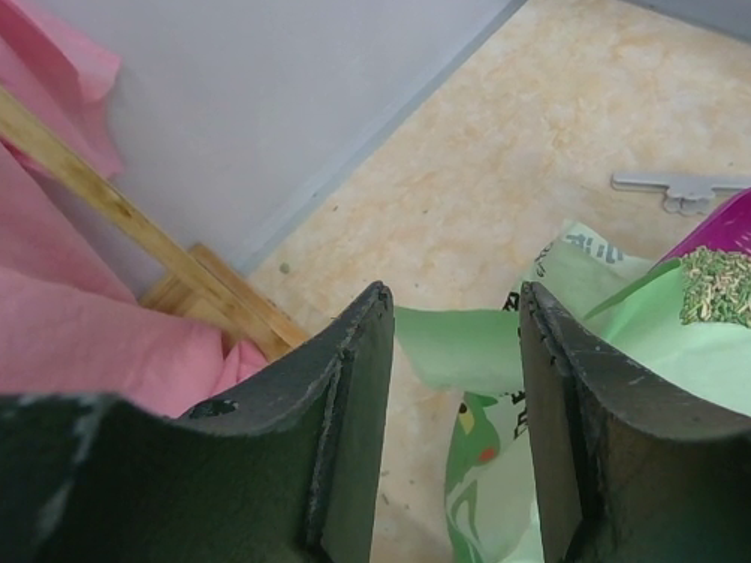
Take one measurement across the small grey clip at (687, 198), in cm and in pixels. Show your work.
Actual size ≈ 4.3 cm
Edges: (687, 215), (689, 174)
Apparent size = sqrt((689 - 687)^2 + (215 - 174)^2) = 41 px
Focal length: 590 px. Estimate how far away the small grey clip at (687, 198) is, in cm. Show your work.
Depth = focal length * actual size / apparent size = 590 * 4.3 / 41 = 61.9 cm
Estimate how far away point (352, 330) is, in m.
0.11
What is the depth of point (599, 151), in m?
0.64
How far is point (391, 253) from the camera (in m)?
0.62
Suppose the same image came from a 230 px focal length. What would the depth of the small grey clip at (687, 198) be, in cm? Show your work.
Depth = focal length * actual size / apparent size = 230 * 4.3 / 41 = 24.1 cm
